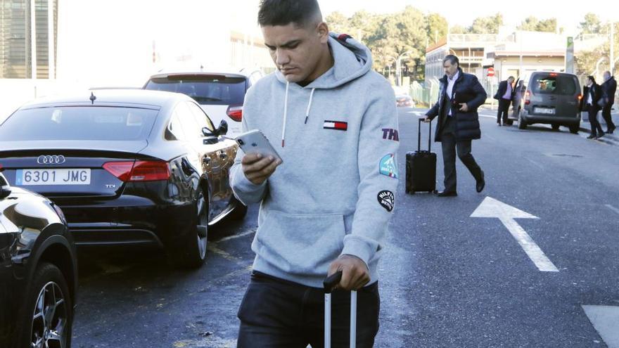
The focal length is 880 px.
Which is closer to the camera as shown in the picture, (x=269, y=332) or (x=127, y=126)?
(x=269, y=332)

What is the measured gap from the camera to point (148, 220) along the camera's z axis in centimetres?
633

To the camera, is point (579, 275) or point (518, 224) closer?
point (579, 275)

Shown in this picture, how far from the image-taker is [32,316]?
395 cm

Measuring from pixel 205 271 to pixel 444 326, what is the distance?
2.27 metres

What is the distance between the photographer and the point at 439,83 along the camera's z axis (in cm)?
1192

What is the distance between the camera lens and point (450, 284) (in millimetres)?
6789

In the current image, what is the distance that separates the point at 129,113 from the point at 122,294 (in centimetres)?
155

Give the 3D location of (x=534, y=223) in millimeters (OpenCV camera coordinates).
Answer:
(2435, 541, 9586)

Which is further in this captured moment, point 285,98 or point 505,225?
point 505,225

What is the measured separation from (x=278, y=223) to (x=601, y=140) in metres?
22.1

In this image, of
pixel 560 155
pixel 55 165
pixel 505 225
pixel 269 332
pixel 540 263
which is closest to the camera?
pixel 269 332

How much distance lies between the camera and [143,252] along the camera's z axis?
277 inches

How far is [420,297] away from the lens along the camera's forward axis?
251 inches

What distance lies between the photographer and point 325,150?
2.70 meters

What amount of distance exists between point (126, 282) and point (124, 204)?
83 centimetres

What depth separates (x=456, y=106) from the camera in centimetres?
1123

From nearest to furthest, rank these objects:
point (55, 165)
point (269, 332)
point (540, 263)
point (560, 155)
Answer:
point (269, 332), point (55, 165), point (540, 263), point (560, 155)

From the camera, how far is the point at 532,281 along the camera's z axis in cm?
689

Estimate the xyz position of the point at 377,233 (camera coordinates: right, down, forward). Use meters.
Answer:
(0.20, 0.18, 2.63)

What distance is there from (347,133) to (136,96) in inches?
205

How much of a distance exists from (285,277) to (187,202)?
3997mm

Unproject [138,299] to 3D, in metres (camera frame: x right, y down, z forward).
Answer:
(-1.21, 0.88, 6.25)
